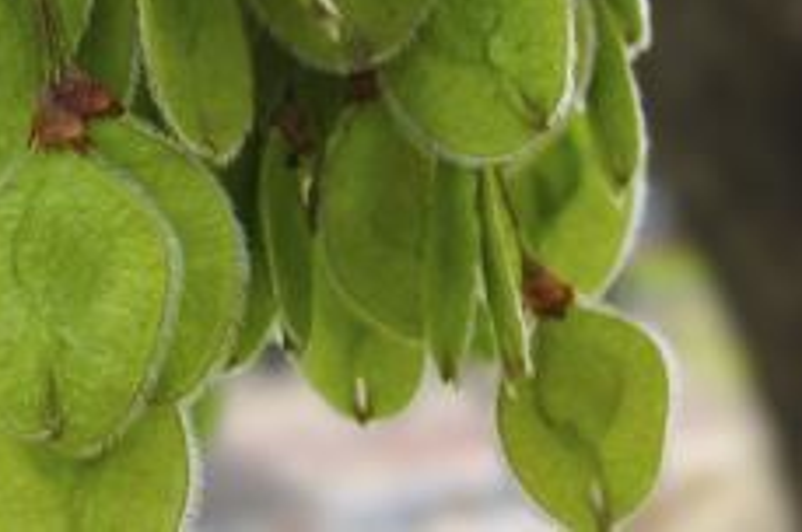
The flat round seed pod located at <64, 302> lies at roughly twenty-five centimetres from the camera.
